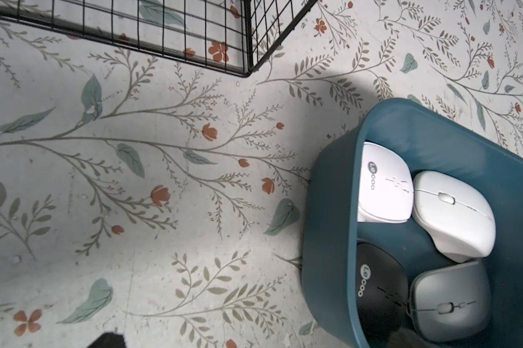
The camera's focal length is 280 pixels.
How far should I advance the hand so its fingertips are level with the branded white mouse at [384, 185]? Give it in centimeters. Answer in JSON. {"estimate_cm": 12.7}
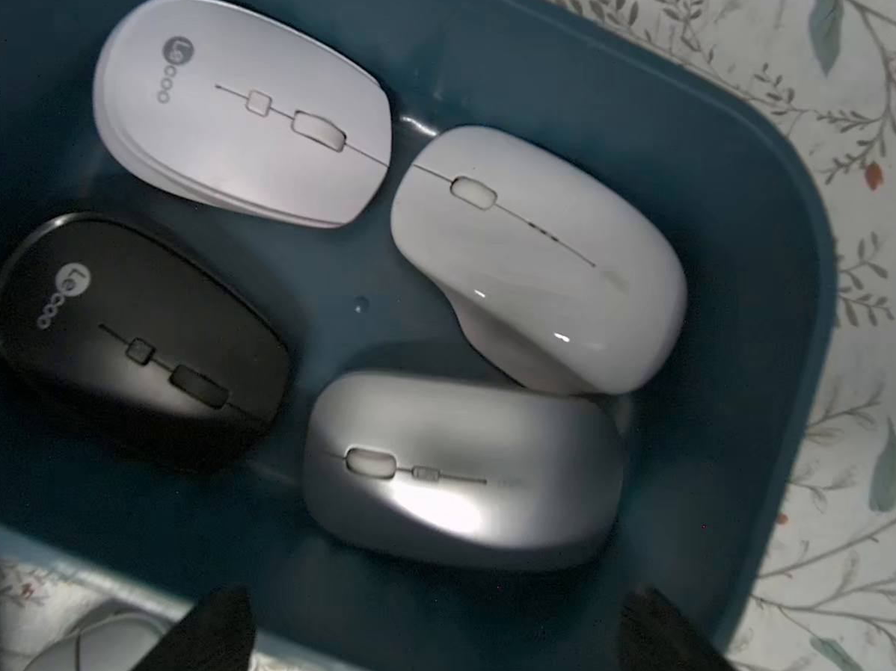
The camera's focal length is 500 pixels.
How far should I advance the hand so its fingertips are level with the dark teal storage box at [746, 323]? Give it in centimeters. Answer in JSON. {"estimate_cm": 7.8}
